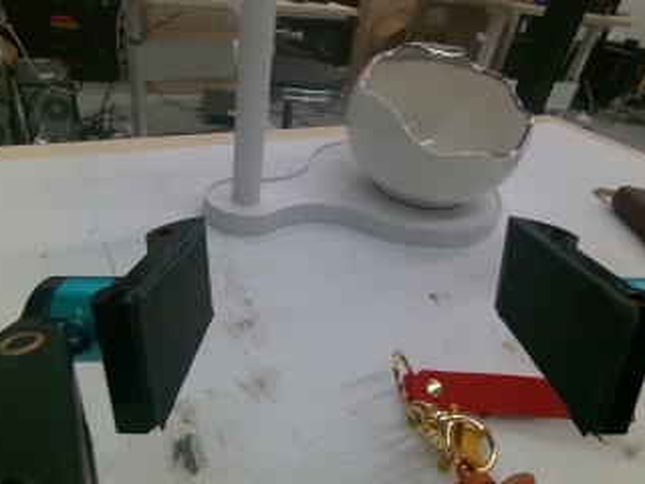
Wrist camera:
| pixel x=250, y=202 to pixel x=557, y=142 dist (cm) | 54.0 |
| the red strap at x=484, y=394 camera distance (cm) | 20.3 |
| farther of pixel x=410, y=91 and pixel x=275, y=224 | pixel x=410, y=91 |
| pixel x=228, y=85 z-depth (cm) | 228.8 |
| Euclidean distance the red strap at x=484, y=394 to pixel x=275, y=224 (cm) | 16.8 |
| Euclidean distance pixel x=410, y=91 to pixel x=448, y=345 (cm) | 22.1 |
